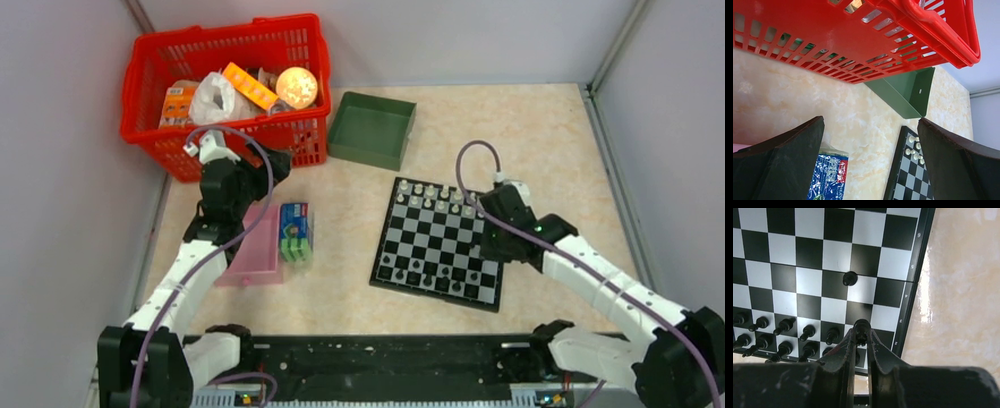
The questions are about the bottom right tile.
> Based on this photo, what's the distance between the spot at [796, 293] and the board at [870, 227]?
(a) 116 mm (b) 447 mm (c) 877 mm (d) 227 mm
a
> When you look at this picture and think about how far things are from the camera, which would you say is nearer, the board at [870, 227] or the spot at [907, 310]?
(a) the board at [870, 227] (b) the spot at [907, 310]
a
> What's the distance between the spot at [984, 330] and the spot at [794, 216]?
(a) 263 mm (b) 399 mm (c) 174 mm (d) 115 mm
a
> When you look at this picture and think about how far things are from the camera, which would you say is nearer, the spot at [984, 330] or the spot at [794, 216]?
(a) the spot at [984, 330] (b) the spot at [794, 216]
b
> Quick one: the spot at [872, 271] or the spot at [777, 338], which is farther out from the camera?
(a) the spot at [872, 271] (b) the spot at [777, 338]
b
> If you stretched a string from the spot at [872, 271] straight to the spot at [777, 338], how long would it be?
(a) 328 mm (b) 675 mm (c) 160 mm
c
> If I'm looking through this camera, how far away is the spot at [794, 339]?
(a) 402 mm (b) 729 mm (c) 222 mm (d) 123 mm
c
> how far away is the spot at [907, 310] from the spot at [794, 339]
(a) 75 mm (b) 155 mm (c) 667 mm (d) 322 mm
b
